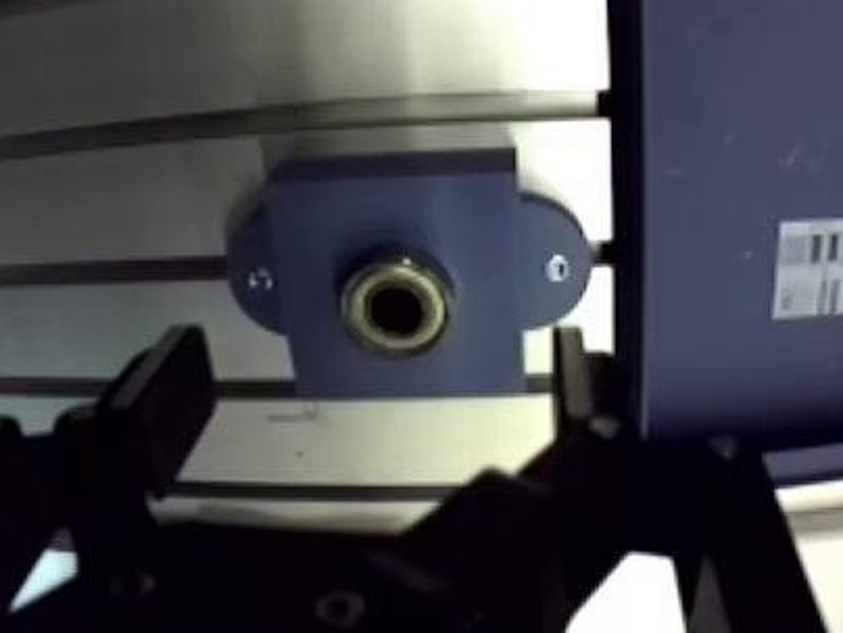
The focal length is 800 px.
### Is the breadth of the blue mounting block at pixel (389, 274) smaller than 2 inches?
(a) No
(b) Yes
(a) No

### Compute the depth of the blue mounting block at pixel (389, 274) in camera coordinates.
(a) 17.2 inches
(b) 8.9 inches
(b) 8.9 inches

